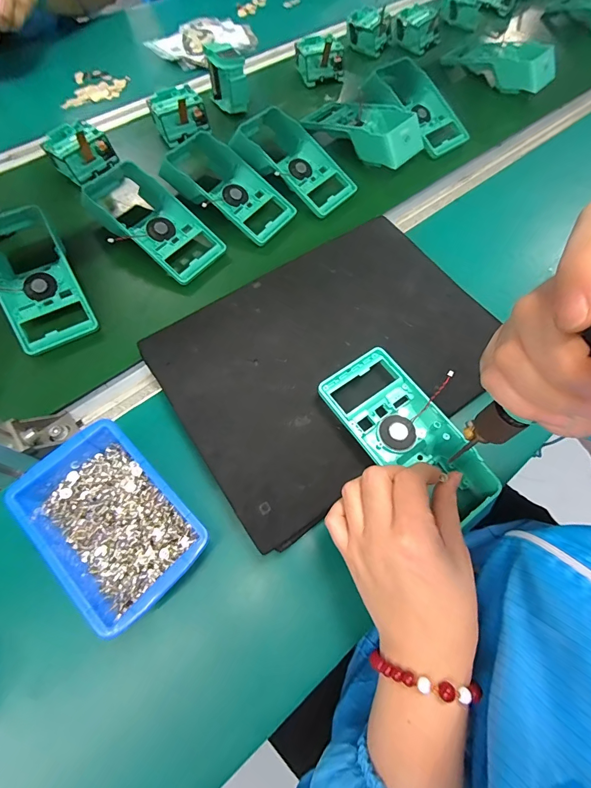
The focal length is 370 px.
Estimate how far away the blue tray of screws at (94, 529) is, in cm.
31.7
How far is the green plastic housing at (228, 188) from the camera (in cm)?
49.5
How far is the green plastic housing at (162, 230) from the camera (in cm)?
46.8
